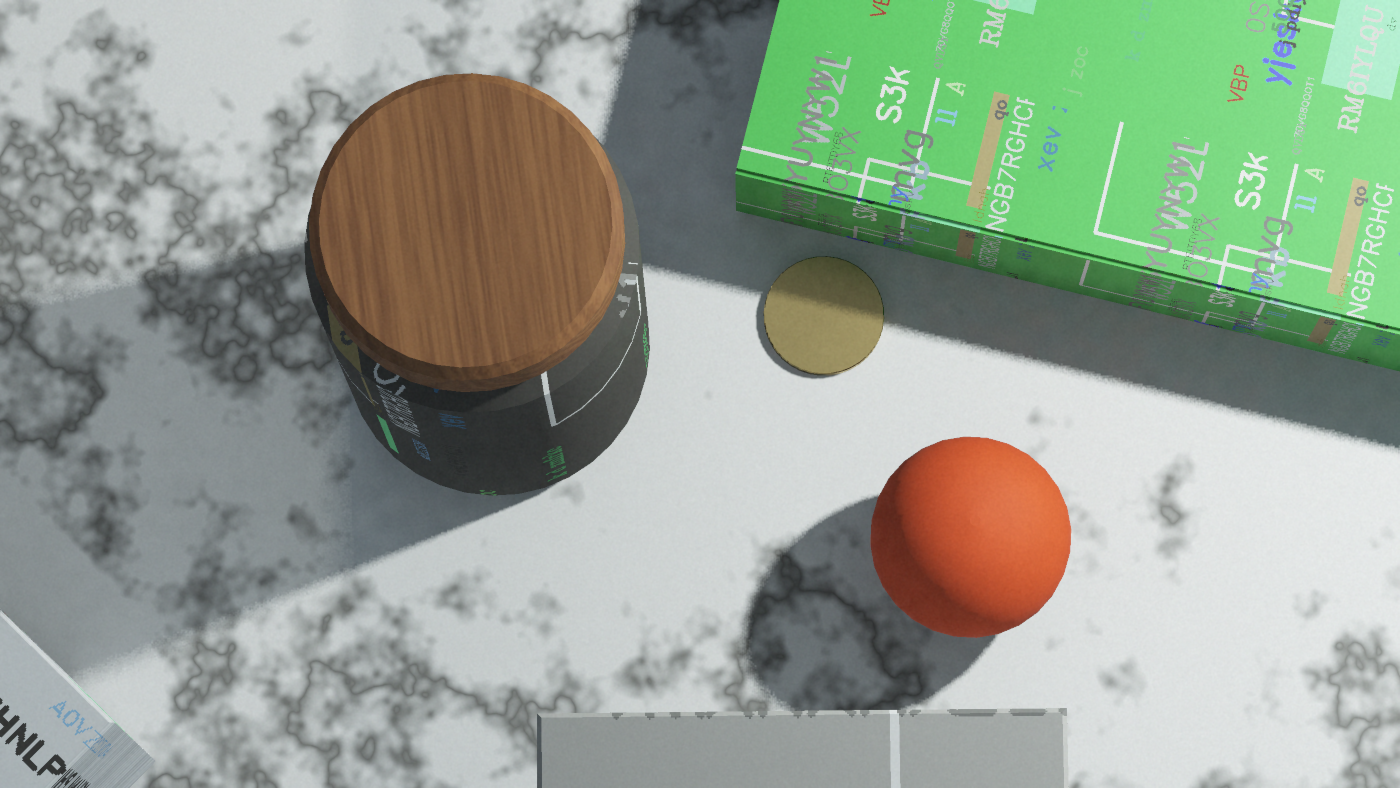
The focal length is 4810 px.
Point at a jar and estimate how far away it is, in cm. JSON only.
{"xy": [480, 282], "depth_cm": 86.7}
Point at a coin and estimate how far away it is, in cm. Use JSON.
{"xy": [823, 315], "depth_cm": 98.1}
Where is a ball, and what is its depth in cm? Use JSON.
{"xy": [970, 537], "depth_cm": 93.4}
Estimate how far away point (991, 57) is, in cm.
95.9
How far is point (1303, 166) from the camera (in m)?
0.95
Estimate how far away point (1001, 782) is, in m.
0.79
